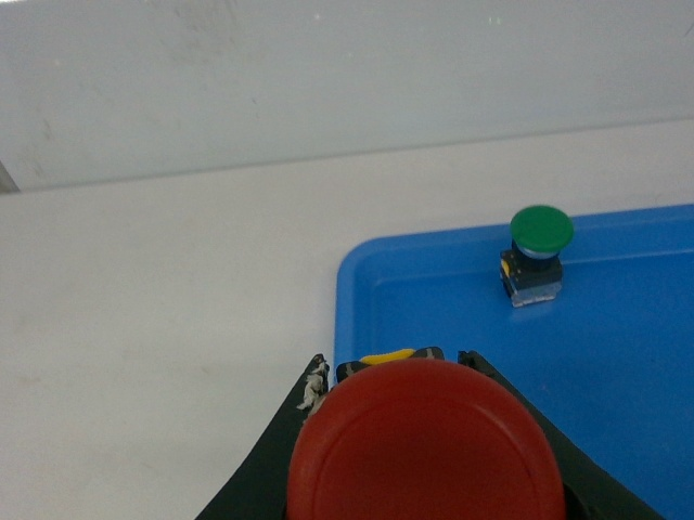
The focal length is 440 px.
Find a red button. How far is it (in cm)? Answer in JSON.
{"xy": [418, 439], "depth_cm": 6.0}
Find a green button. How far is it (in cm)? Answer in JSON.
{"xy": [540, 228], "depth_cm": 27.8}
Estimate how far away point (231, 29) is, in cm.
42.4
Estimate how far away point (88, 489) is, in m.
0.310
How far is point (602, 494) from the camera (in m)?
0.061
